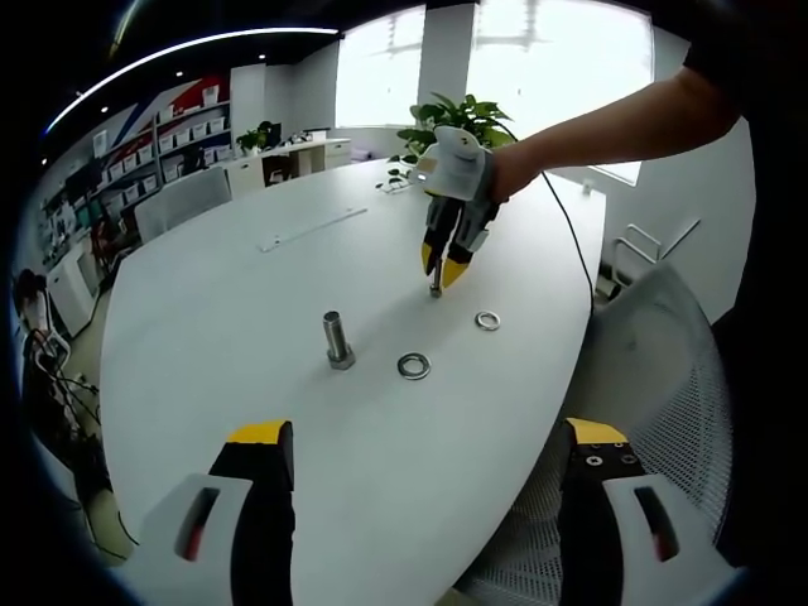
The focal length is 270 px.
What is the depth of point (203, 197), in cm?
75.5
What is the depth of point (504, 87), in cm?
196.3
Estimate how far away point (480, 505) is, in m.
0.17
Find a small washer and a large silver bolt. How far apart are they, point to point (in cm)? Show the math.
Small washer: at (413, 356), depth ≈ 29.7 cm
Large silver bolt: at (341, 356), depth ≈ 27.2 cm
Difference in the image plane ≈ 7.6 cm
Depth difference = 29.7 - 27.2 = 2.5 cm
Distance = √(difference in the image plane² + depth difference²) = √(7.6² + 2.5²) = 8.0 cm
